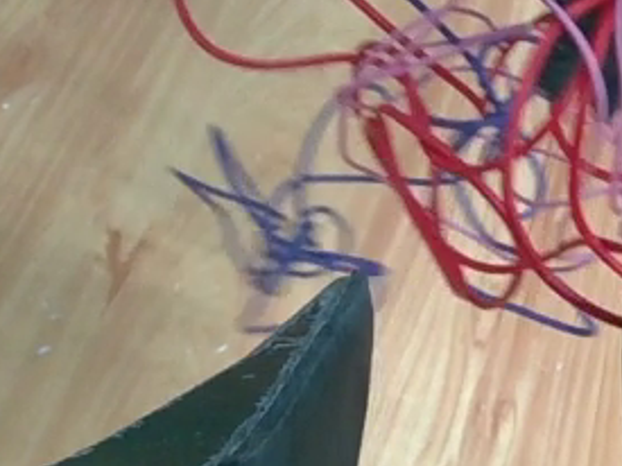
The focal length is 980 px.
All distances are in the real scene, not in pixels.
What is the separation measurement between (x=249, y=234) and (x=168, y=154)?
0.039 metres

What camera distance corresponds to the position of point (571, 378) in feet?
1.225

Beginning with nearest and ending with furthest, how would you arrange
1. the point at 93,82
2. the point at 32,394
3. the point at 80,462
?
the point at 80,462
the point at 32,394
the point at 93,82

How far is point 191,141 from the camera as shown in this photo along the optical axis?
0.360 metres

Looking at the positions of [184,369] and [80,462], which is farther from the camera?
[184,369]

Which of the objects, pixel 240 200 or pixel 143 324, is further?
pixel 240 200

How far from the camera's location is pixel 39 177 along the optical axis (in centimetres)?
34.0

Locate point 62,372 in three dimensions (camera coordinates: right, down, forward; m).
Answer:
(-0.074, 0.042, 0.322)

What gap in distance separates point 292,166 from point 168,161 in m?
0.044

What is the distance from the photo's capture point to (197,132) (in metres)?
0.362

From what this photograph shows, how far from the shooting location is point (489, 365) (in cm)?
36.5

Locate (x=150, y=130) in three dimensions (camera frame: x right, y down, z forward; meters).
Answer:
(-0.054, -0.036, 0.356)

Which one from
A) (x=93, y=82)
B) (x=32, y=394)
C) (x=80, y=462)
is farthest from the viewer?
(x=93, y=82)

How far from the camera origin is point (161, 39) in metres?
0.369

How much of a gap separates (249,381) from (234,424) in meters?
0.012

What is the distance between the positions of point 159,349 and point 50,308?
0.116 ft

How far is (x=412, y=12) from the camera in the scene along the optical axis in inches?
16.15

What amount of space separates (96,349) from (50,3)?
12.4 centimetres

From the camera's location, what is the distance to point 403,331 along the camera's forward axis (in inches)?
14.14

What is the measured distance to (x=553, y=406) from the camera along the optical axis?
1.204 feet

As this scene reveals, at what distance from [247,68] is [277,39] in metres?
0.018

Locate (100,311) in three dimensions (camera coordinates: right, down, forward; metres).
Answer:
(-0.065, 0.024, 0.331)
